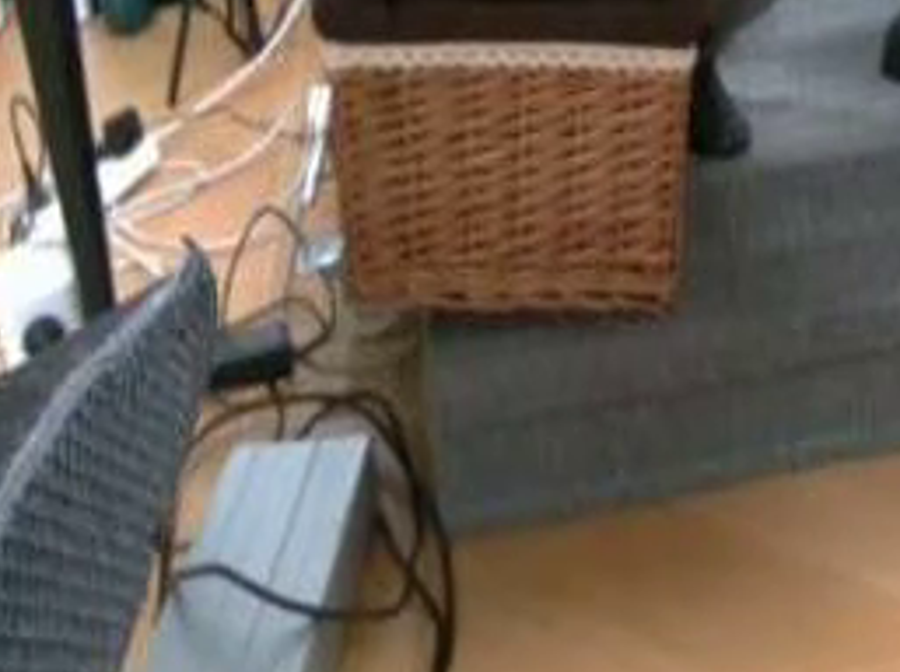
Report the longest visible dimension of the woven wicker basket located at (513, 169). Approximately 29.1 centimetres.
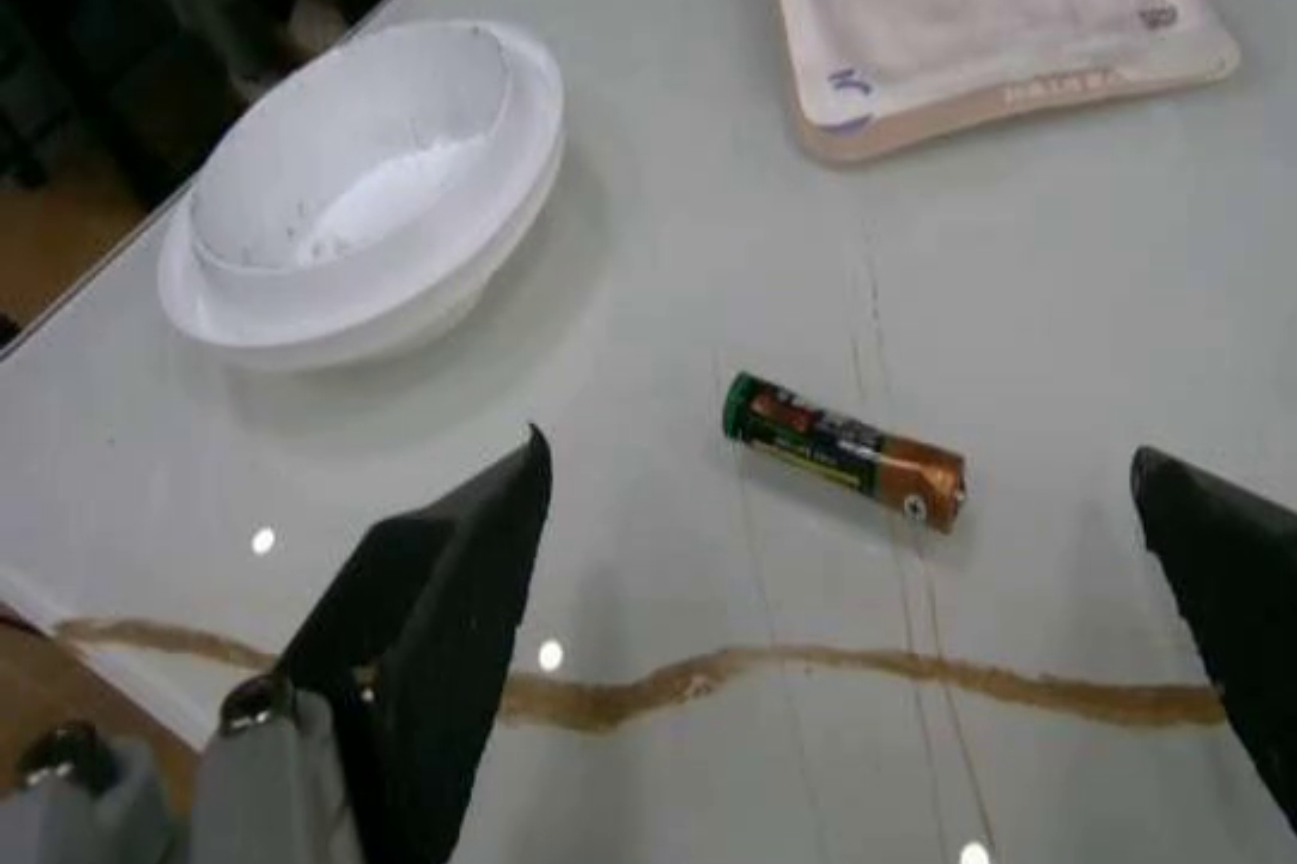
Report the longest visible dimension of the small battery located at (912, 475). Approximately 4.2 centimetres.
